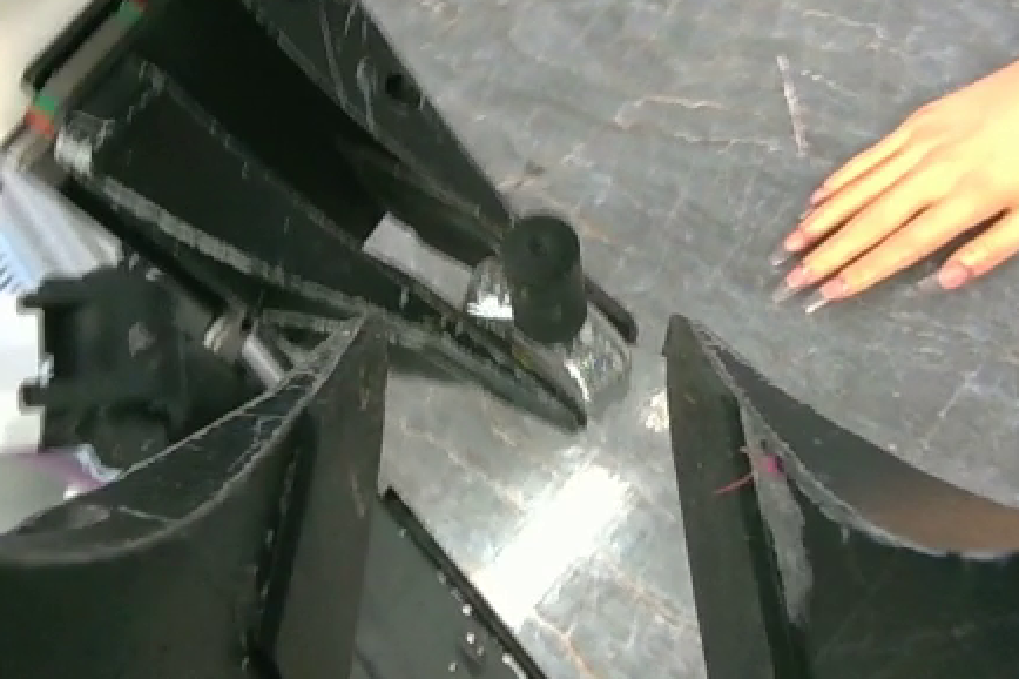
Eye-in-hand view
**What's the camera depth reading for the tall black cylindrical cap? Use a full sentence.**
In this image, the depth of the tall black cylindrical cap is roughly 16.5 centimetres.

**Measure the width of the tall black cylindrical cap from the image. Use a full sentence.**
The tall black cylindrical cap has a width of 1.3 centimetres.

